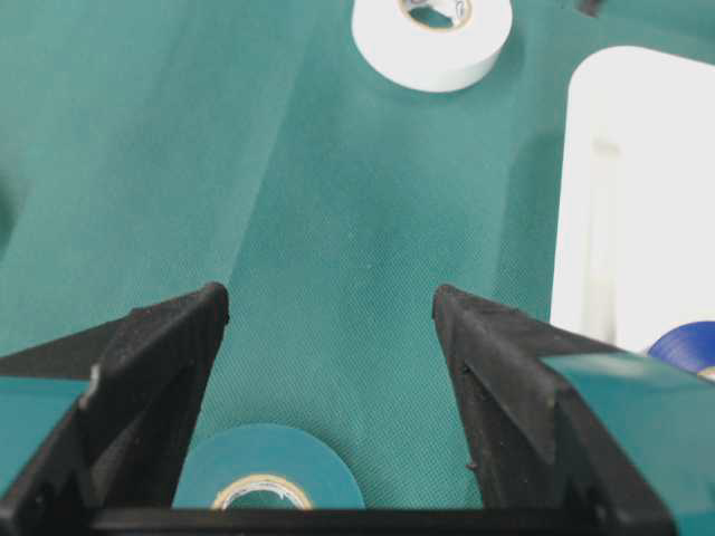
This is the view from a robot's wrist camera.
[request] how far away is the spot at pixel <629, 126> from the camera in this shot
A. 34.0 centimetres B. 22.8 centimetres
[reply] A
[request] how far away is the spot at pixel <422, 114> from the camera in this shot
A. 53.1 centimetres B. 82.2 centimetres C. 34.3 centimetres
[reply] C
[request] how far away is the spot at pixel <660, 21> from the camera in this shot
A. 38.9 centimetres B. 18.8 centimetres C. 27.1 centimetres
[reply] A
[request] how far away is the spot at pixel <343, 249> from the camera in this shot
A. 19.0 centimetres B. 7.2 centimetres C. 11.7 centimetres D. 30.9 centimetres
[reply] D
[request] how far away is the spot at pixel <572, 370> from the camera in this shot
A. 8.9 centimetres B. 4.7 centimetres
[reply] A
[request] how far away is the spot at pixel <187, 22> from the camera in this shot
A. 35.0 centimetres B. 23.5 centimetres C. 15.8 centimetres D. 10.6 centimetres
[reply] A
